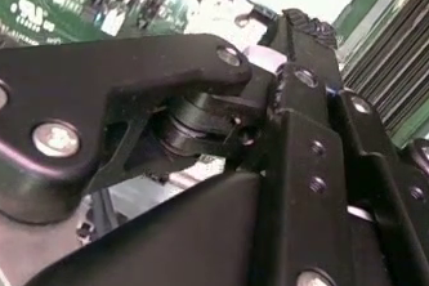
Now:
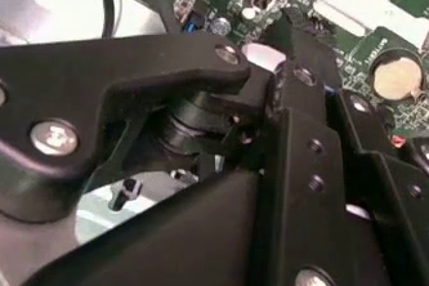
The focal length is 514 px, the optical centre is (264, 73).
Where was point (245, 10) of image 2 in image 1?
hidden
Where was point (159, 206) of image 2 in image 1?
on the gripper
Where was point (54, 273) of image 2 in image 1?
on the gripper
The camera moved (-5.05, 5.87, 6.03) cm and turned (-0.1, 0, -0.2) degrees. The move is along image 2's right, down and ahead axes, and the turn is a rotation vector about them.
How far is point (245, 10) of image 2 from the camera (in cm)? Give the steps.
In image 1: hidden, so can't triangulate
Depth by eye: about 19.0 cm
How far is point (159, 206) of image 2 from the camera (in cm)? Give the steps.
In image 1: it moves with the camera, so can't triangulate
Depth by eye: about 7.3 cm
